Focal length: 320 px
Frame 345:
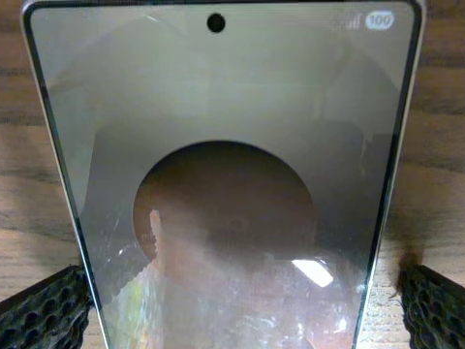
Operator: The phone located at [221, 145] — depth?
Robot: About 7.5 centimetres.
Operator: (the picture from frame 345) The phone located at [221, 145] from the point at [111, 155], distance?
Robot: About 2.7 centimetres.
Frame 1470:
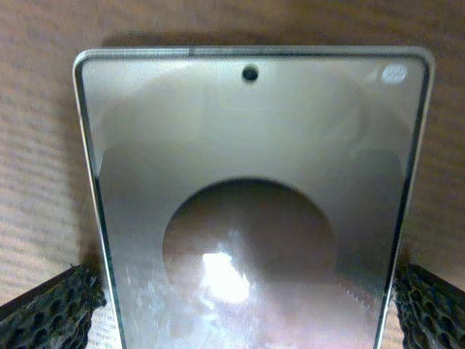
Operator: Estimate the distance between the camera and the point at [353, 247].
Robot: About 8.9 centimetres.
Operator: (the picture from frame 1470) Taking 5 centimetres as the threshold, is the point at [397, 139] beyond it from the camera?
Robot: Yes.
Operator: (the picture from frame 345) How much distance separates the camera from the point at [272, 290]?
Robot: About 9.4 centimetres.
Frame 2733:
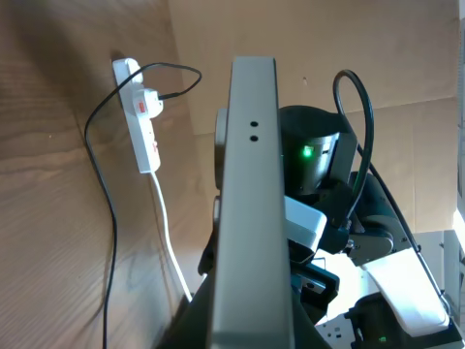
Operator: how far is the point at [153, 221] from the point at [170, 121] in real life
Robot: About 28.7 centimetres.
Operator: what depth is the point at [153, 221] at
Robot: About 63.5 centimetres.
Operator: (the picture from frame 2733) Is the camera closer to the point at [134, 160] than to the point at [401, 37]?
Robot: Yes.
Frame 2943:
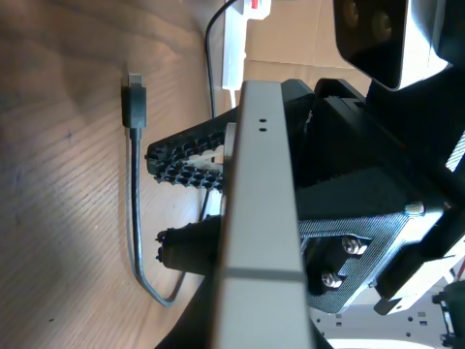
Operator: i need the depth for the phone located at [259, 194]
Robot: About 7.6 centimetres.
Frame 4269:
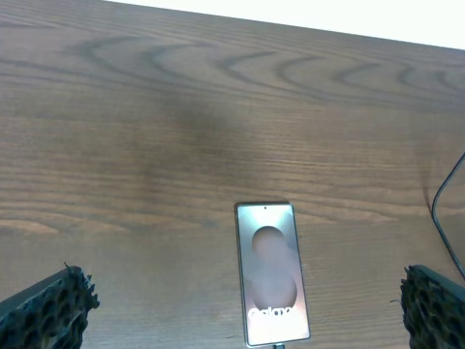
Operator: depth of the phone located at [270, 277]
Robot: About 37.5 centimetres.
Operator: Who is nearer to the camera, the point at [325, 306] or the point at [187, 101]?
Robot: The point at [325, 306].
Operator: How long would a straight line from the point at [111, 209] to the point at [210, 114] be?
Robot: About 18.2 centimetres.
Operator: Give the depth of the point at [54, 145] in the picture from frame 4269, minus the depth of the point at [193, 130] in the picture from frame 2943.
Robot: 24.6 centimetres.
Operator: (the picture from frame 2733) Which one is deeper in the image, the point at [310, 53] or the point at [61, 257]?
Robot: The point at [310, 53].
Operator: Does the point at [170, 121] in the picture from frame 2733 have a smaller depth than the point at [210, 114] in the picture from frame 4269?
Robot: No.
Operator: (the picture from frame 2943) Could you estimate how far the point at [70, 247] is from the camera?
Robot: About 14.2 centimetres.
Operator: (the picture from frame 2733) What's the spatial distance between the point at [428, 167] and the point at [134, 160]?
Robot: About 83.6 centimetres.
